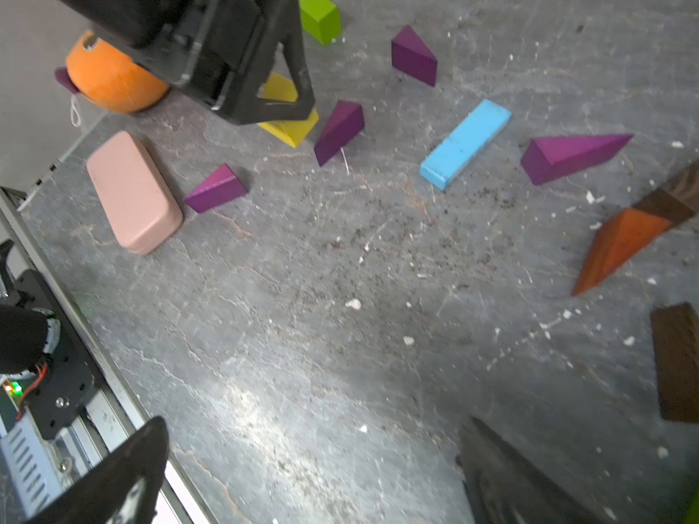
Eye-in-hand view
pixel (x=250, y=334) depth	10.4 in
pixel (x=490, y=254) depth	10.1 in
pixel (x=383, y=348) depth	9.6 in
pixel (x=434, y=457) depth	8.4 in
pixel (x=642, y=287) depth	9.2 in
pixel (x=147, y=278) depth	11.9 in
